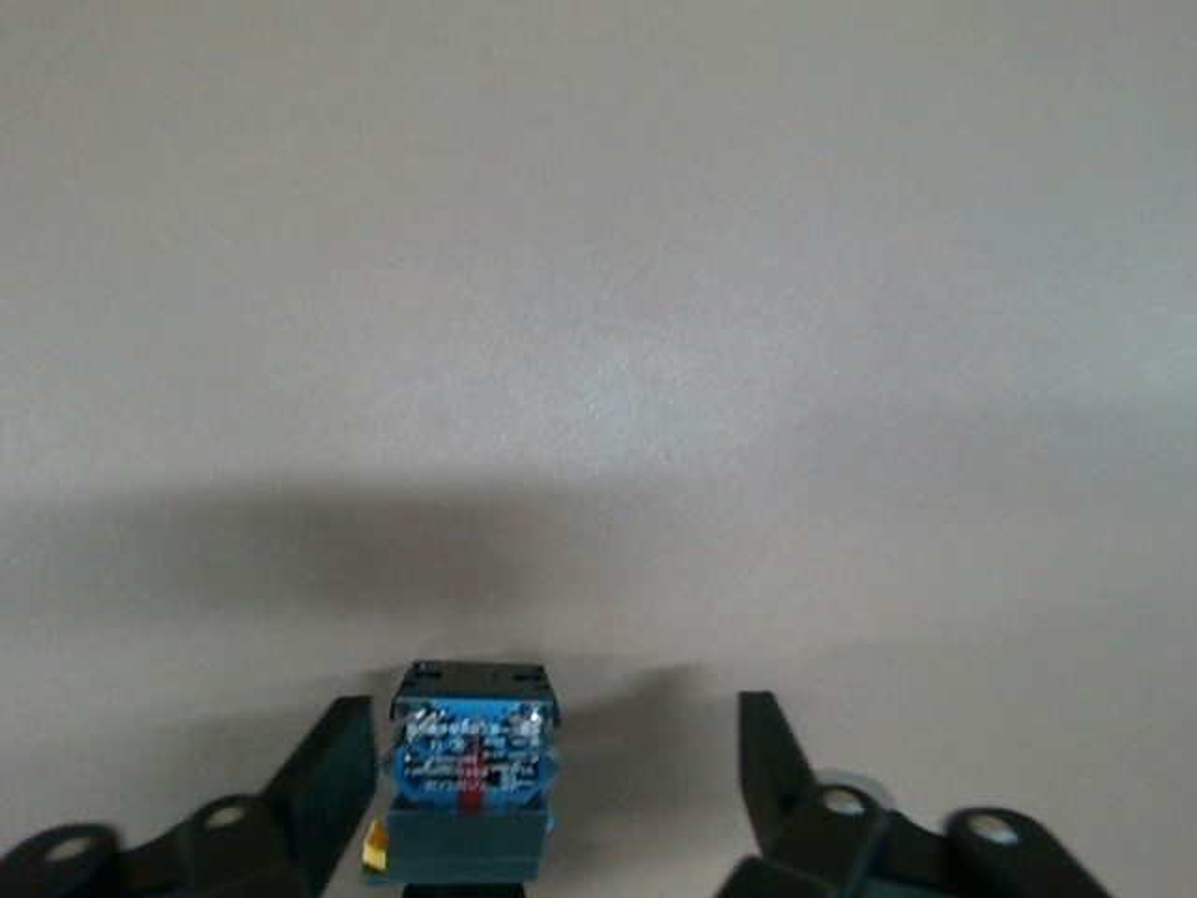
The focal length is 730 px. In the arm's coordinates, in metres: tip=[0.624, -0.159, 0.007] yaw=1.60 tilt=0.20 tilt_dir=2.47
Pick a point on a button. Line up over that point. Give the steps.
Button: pixel (468, 767)
Where the gripper would land: (555, 715)
Offset right in the picture: about -0.019 m
Offset up in the picture: about -0.004 m
Picture right, in the arm's axes = (cos(yaw), sin(yaw)) = (cos(1.60), sin(1.60)) = (-0.029, 1.000)
Picture up, in the arm's axes = (-sin(yaw), cos(yaw)) = (-1.000, -0.029)
Move = offset right * picture right + offset up * picture up = -0.019 * (-0.029, 1.000) + (-0.004) * (-1.000, -0.029) = (0.005, -0.019) m
Goal = tip + move = (0.624, -0.159) + (0.005, -0.019) = (0.629, -0.178) m
Length of the move = sqrt(0.005^2 + (-0.019)^2) = 0.01965 m
Already lined up (within 0.02 m)? 0.01965 < 0.02, so yes
